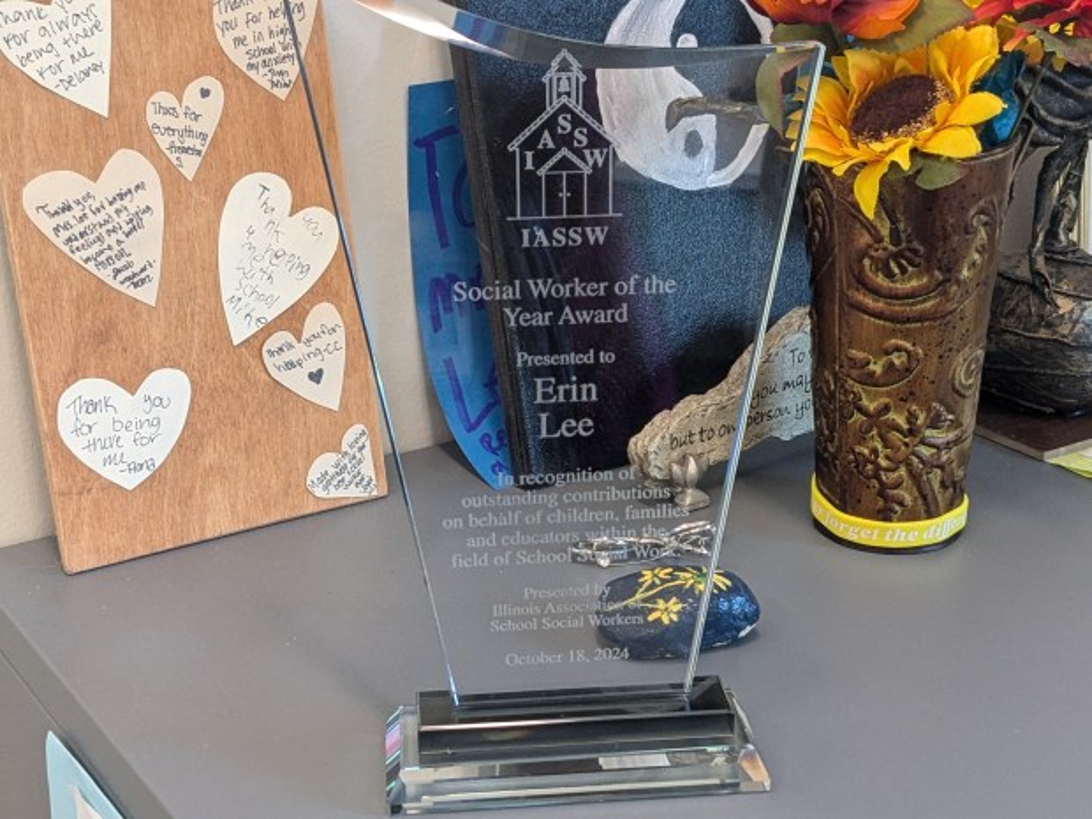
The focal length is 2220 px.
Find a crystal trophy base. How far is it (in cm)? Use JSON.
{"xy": [569, 747], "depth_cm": 86.4}
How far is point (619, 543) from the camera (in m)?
0.871
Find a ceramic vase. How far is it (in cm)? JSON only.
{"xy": [900, 351], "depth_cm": 97.9}
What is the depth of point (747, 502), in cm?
105.9
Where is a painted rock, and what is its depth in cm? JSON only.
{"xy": [673, 612], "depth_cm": 90.0}
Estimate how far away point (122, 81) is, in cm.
96.8
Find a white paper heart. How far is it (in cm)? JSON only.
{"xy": [268, 252], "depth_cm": 101.9}
